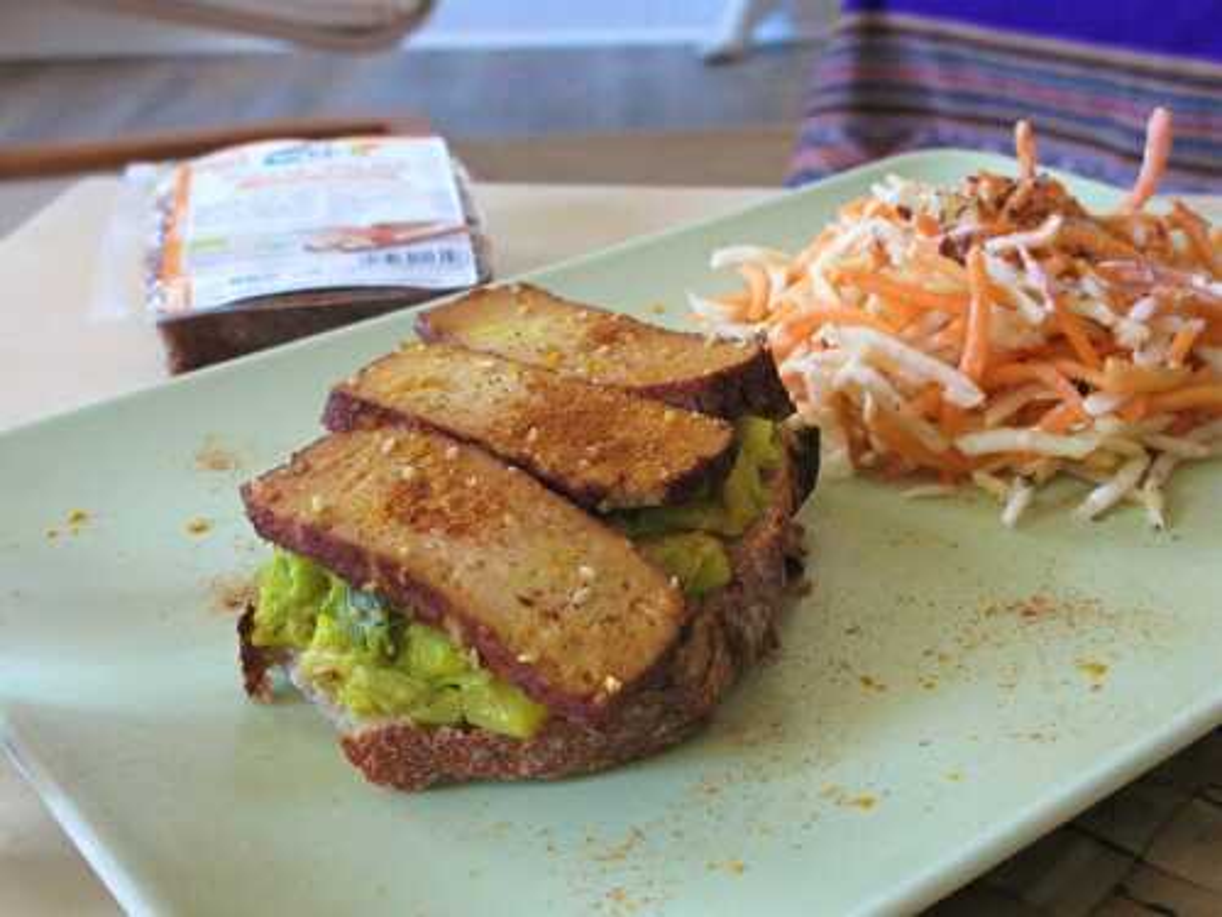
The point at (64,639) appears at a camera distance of 48.6 cm.
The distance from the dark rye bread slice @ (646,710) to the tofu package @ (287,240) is 27.0 cm.
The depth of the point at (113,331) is 68.1 cm.
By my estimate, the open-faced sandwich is 44.6 cm from the camera.
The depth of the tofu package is 65.9 cm.
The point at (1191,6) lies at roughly 85.6 cm from the camera.
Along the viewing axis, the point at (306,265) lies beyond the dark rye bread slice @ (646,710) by 20.9 cm.
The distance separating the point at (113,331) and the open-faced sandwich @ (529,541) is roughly 27.7 cm.
